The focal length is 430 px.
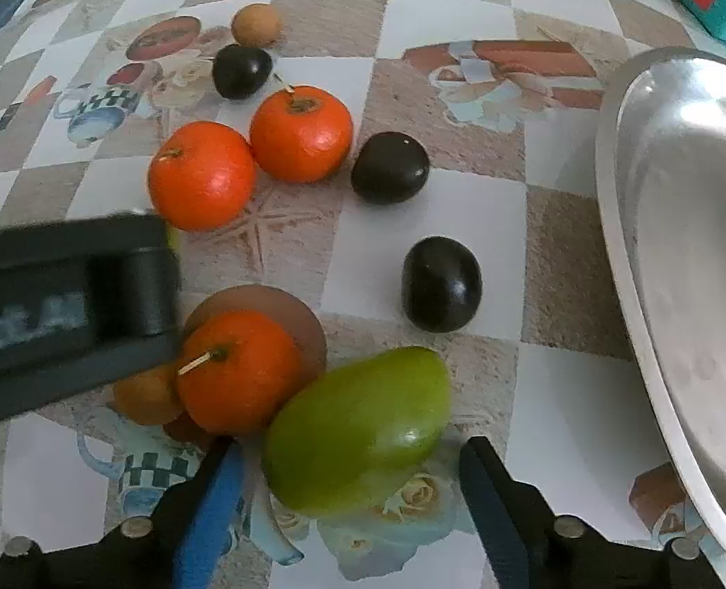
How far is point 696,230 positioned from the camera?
14.0cm

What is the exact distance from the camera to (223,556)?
0.381 feet

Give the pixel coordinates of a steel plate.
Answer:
(628, 248)

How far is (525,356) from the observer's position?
0.430 ft

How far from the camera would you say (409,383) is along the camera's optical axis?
10.5 centimetres

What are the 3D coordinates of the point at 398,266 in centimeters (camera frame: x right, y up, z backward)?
(1.2, 1.0, -14.4)

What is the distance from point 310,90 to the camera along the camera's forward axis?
13.8cm

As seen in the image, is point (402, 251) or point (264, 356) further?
point (402, 251)

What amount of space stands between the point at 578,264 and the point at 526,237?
0.86 inches

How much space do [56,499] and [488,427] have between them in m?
0.169

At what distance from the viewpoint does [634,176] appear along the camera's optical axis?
0.466 feet

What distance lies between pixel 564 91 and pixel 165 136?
0.612ft

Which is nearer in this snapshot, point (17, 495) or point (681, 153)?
point (17, 495)

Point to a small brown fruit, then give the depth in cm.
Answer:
(145,394), 11.5 cm

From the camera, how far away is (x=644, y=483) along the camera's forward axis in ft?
0.370

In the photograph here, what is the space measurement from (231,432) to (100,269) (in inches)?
2.99

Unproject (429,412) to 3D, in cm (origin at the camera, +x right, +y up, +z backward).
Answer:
(1.7, -2.9, -10.3)

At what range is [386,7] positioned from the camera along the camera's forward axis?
0.190 meters

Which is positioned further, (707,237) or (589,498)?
(707,237)
